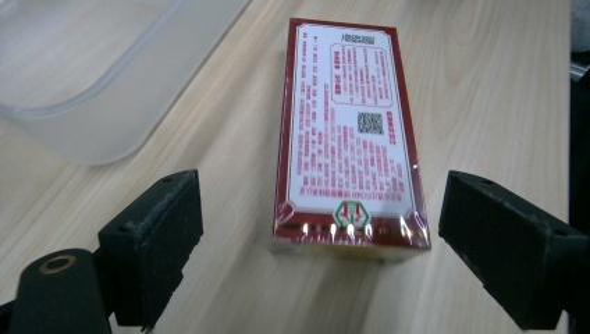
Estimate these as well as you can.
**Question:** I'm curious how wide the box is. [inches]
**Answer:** 2.3 inches

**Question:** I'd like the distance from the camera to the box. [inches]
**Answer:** 5.0 inches

